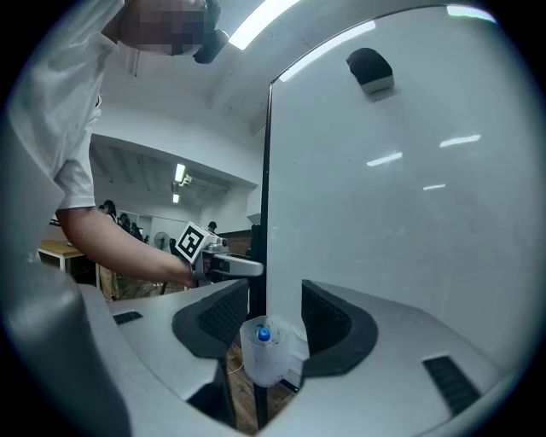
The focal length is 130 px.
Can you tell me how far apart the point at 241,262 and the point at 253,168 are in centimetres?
221.9

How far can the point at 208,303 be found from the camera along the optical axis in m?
0.062

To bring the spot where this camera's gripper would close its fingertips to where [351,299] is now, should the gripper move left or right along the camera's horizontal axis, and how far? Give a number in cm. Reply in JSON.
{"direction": "right", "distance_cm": 5.1}

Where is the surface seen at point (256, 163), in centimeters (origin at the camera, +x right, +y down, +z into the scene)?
(-33.1, -99.3, 224.8)

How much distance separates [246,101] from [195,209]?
548.3 cm

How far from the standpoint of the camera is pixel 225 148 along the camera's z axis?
6.186 ft

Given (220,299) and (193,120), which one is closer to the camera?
(220,299)

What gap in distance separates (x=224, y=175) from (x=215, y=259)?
2.034 meters

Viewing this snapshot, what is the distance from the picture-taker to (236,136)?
6.645 ft

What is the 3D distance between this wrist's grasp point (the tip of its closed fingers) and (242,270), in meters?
0.125

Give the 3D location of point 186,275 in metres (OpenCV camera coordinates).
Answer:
(-0.172, 0.113, 0.209)

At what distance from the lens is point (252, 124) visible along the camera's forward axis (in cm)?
218.1

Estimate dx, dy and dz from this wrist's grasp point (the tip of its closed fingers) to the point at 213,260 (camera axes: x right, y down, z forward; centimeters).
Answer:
(-10.8, 3.0, 11.7)

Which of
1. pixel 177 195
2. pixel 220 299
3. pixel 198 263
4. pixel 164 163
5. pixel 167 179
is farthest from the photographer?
pixel 177 195

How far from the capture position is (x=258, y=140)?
2328 mm

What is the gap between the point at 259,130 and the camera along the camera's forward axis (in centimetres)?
211.6

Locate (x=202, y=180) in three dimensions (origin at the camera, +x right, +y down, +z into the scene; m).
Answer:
(-2.125, -1.090, 3.438)

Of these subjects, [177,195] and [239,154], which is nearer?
[239,154]

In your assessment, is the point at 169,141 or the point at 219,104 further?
the point at 219,104

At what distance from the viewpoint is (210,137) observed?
172.4cm

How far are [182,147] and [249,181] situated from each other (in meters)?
1.171

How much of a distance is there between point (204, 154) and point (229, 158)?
1.306 feet

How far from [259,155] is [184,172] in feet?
7.341

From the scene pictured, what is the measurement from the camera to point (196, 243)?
0.727 feet

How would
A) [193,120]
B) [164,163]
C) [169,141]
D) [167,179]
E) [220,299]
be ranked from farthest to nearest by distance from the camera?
[167,179] > [164,163] > [193,120] > [169,141] > [220,299]

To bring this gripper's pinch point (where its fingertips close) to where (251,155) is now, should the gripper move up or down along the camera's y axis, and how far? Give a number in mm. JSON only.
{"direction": "up", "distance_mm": 1177}

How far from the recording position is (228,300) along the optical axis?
75 millimetres
